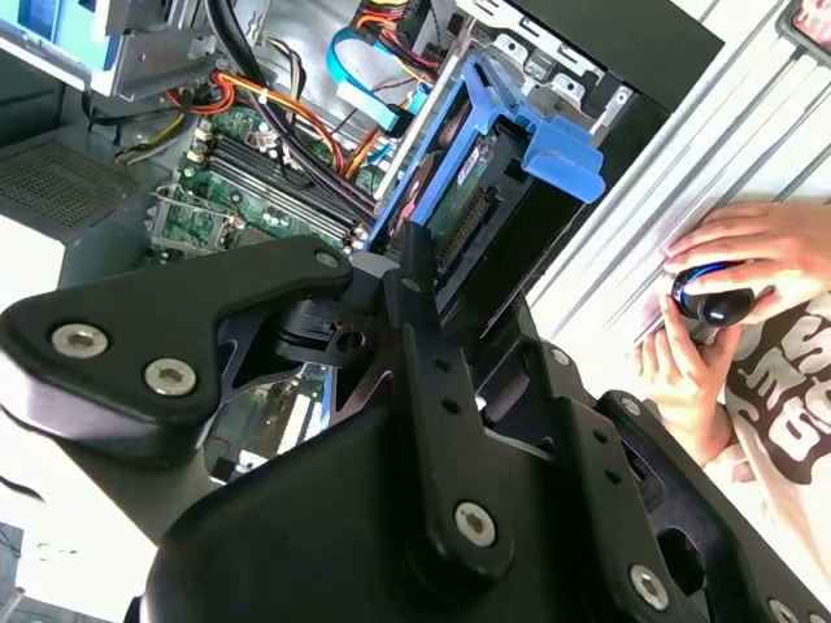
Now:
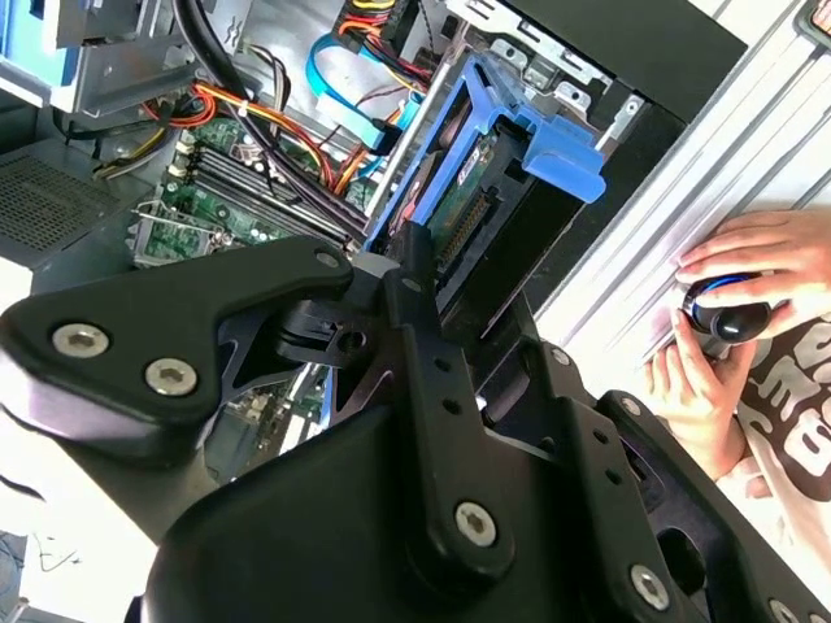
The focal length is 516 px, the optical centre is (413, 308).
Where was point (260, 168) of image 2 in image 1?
[274, 154]
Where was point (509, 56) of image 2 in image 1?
[511, 50]
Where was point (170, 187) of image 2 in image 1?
[187, 172]
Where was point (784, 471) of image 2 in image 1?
[769, 457]
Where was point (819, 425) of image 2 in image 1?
[802, 412]
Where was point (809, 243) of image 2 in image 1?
[787, 233]
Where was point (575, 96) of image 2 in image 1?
[571, 87]
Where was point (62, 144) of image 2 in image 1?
[86, 130]
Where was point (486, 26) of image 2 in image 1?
[491, 22]
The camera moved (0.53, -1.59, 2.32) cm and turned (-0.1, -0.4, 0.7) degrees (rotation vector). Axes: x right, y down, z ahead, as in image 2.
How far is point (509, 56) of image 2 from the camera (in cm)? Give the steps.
In image 1: (511, 50)
Lens distortion: small
Corrected for the turn = (511, 50) rotated by (0.1, 0.4, -0.7) degrees = (512, 47)
Parallax in y = 47 - 56 = -9 px, too small to triangulate
Depth by eye: about 22.7 cm
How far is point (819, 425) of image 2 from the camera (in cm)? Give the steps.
In image 1: (802, 412)
Lens distortion: small
Corrected for the turn = (802, 412) rotated by (0.1, 0.4, -0.7) degrees = (809, 407)
Parallax in y = 407 - 425 = -18 px
Pixels from centre = 407 - 308 = 99 px
Depth = (focal length * move down - pixels from centre * move ahead) / parallax = (516 * (-1.59) - 99 * 2.32) / (-18) = (-820.44 - 229.68) / (-18) = -1050.12 / (-18) = 58.3 cm
